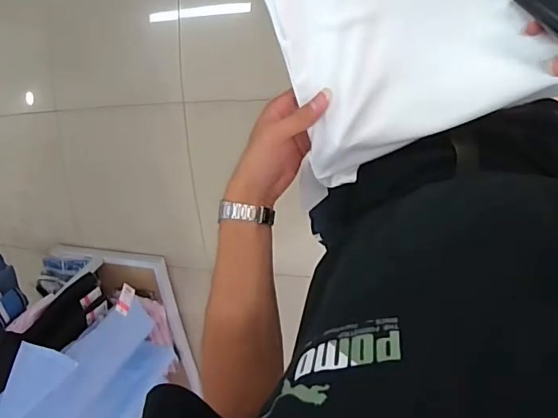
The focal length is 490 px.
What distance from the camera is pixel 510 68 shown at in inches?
16.01

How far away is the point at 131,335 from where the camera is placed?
132.2 centimetres

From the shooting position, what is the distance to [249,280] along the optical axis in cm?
48.4

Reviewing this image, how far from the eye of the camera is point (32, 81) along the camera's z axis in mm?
1568

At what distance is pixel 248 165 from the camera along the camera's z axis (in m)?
0.483

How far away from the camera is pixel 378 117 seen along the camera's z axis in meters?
0.467

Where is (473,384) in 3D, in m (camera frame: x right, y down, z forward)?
(0.126, 0.123, 0.301)

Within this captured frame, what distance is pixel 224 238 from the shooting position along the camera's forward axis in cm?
49.0

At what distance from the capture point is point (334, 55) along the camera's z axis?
1.436 ft

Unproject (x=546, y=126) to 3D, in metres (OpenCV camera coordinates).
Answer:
(0.298, -0.095, 0.485)

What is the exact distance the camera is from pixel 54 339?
3.823 ft

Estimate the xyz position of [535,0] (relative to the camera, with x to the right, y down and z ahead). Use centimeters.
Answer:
(20.1, -17.6, 33.6)
